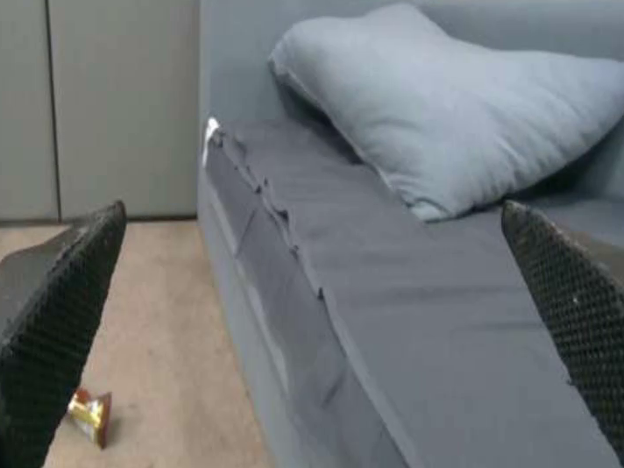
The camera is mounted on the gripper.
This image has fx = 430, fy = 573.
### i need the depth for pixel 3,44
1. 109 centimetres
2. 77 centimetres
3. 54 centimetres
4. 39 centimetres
1. 109 centimetres

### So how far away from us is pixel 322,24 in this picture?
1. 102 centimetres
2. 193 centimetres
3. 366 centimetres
1. 102 centimetres

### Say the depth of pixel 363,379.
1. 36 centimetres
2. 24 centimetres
1. 36 centimetres

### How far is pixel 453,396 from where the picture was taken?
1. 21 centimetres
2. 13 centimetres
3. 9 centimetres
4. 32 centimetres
4. 32 centimetres

